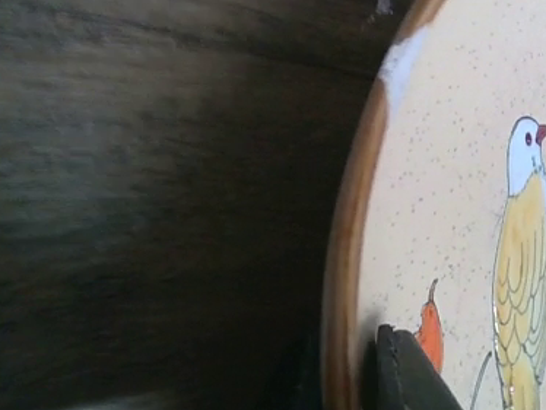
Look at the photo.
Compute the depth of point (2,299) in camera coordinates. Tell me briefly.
It's about 6.9 cm away.
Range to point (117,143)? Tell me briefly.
Maybe 7.7 cm.
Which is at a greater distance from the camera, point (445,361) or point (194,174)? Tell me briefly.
Point (445,361) is further away.
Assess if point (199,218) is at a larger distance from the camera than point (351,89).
no
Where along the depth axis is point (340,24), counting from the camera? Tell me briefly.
About 10.4 cm from the camera.
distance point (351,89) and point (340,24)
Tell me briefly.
1.2 cm
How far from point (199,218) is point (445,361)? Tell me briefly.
About 6.1 cm.
